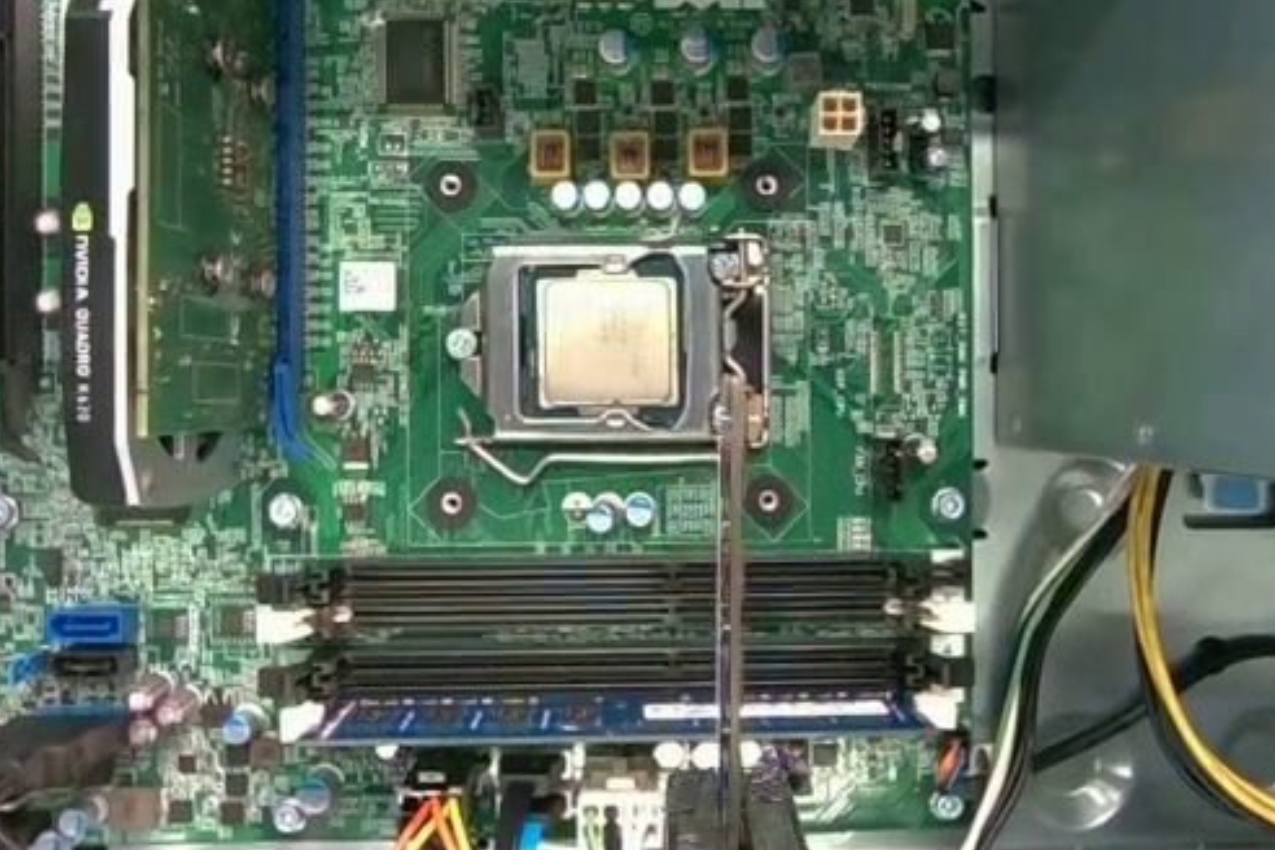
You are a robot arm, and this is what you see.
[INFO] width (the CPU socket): 4.4 centimeters.
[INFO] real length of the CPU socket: 6.7 centimeters.
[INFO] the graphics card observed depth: 17.0 centimeters.
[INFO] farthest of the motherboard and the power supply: The motherboard.
